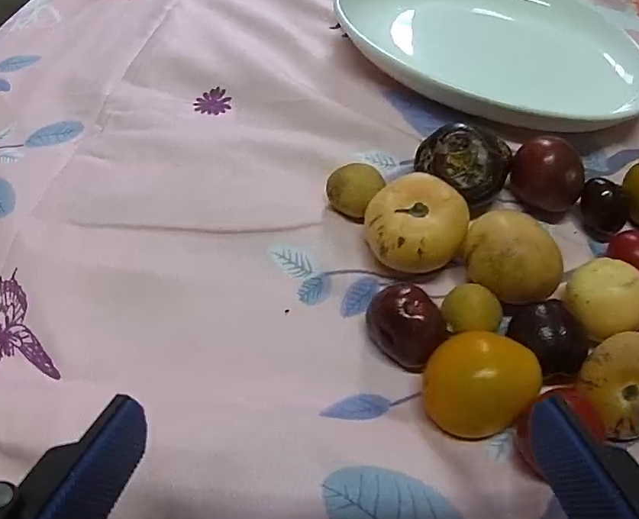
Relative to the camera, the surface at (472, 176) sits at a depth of 21.2 centimeters.
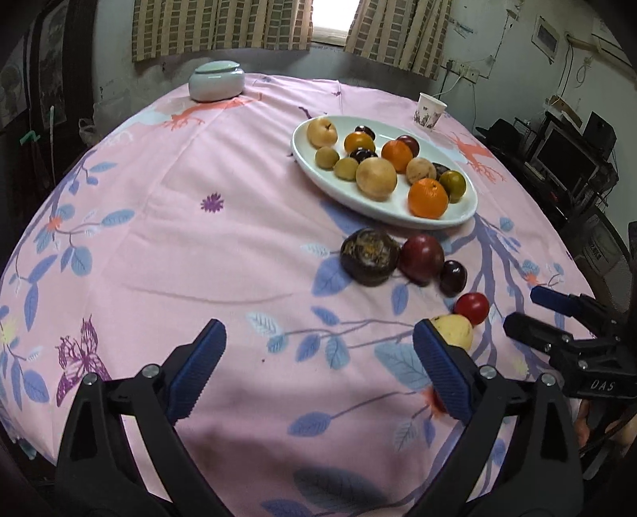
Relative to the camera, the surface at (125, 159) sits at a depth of 25.1 centimeters.
